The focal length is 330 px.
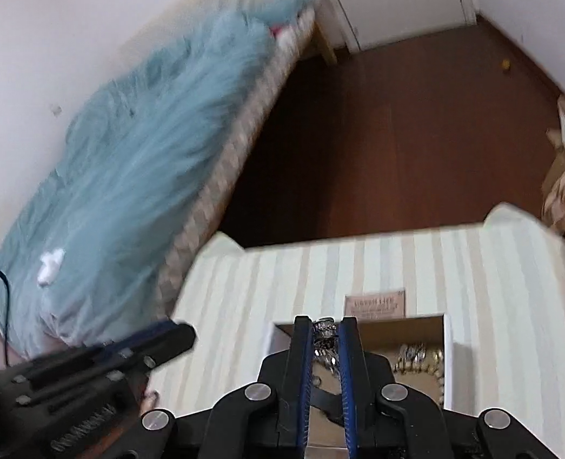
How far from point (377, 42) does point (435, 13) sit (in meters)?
0.468

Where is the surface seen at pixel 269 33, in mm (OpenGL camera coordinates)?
(-79, 839, -1260)

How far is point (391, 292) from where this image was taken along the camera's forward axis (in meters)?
0.367

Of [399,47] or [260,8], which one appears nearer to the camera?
[260,8]

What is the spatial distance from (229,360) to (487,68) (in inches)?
66.20

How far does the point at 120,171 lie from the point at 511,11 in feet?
5.799

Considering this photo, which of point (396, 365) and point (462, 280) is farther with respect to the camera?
point (462, 280)

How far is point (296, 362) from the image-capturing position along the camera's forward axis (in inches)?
3.62

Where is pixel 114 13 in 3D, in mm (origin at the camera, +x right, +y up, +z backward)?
(-1367, 1673, -1960)

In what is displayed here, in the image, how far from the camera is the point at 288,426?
0.224 feet

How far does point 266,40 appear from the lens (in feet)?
3.914

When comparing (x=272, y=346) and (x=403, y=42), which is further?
(x=403, y=42)

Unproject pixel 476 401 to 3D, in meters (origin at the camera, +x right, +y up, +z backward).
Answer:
(0.177, -0.162, -0.243)

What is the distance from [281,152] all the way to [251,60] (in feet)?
1.975

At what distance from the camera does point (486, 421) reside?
0.055 meters

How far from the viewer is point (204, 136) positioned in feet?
2.537

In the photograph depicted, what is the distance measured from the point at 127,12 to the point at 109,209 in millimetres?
2293

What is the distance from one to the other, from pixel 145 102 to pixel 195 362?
1.585 m

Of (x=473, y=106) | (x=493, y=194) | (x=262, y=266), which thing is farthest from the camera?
(x=473, y=106)

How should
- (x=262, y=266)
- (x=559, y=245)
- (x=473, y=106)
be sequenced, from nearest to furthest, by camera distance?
(x=559, y=245)
(x=262, y=266)
(x=473, y=106)

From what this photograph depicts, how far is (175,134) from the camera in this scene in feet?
2.479

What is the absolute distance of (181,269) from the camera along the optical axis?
0.663 m

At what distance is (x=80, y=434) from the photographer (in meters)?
0.086
